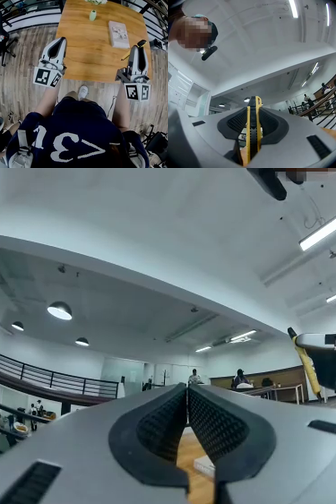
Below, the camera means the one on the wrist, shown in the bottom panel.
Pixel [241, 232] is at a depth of 189 centimetres.
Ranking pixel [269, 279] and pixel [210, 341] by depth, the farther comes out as pixel [210, 341].
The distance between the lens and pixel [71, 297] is 369 centimetres.
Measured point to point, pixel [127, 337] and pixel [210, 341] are 376 centimetres apart.
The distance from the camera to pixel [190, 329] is 517 centimetres.
